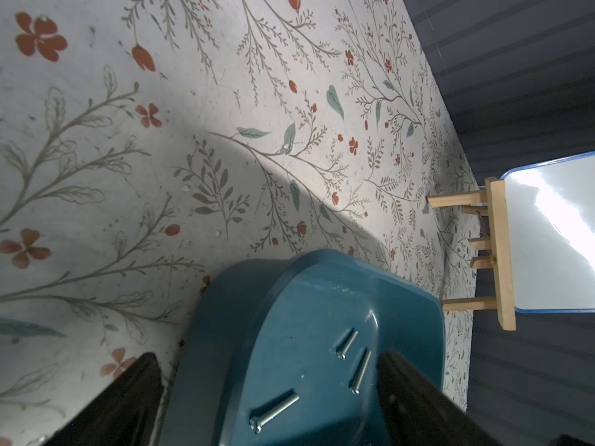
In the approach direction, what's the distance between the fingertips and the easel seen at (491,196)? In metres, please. Approx. 0.245 metres.
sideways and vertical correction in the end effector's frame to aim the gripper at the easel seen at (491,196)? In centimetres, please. The alignment correction needed for the easel seen at (491,196) in the end effector's frame is 29.7 centimetres to the right and 3.0 centimetres down.
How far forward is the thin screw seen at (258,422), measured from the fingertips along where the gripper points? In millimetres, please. The thin screw seen at (258,422): 26 millimetres.
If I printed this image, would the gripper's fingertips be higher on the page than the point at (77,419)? Yep.
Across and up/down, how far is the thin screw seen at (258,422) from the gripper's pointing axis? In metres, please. The gripper should go 0.005 metres to the left and 0.090 metres down.
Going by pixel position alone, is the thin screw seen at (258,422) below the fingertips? Yep.
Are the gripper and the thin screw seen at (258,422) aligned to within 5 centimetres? nope
